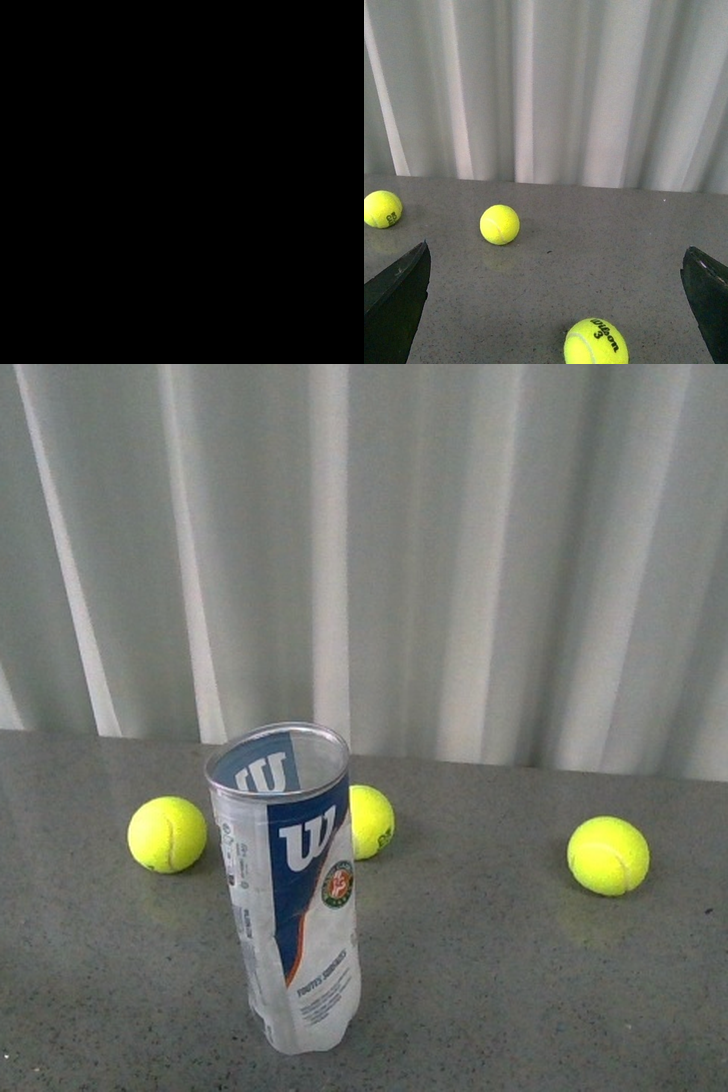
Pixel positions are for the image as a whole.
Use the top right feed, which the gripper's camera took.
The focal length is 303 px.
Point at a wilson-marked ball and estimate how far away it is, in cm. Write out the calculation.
Position in the image: (595, 343)
Endpoints: (565, 340), (624, 340)
Size in pixels = 624 - 565 = 59 px
True size ~ 6.2 cm
Depth = focal length * true size / size in pixels = 303 * 6.2 / 59 = 31.8 cm
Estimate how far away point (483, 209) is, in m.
0.621
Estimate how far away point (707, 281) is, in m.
0.085
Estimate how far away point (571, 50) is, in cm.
58.4
